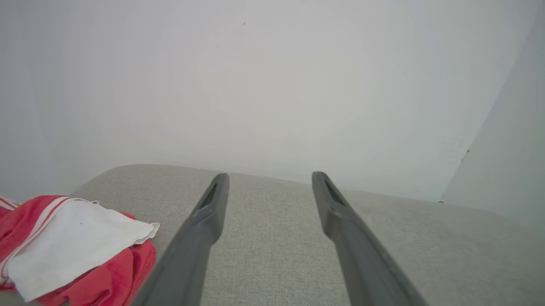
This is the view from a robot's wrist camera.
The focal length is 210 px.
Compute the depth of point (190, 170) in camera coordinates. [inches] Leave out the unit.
18.5

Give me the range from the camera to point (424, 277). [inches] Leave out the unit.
10.4

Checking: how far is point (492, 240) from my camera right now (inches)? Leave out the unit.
13.5

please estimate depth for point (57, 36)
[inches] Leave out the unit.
19.0

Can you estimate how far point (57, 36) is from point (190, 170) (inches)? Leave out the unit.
18.9

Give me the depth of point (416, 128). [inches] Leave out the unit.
25.1

